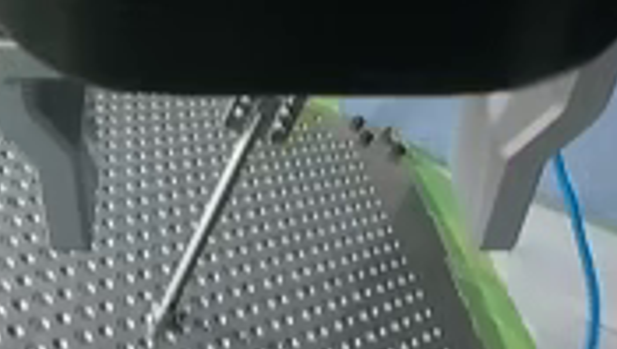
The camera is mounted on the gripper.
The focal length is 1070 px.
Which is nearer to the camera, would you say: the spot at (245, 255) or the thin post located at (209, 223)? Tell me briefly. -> Should be the thin post located at (209, 223).
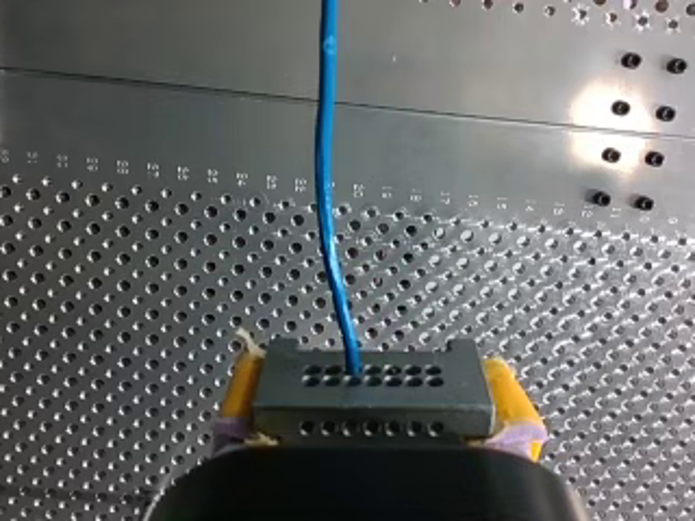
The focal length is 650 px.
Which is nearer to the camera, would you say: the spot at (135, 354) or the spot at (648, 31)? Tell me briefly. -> Should be the spot at (648, 31).
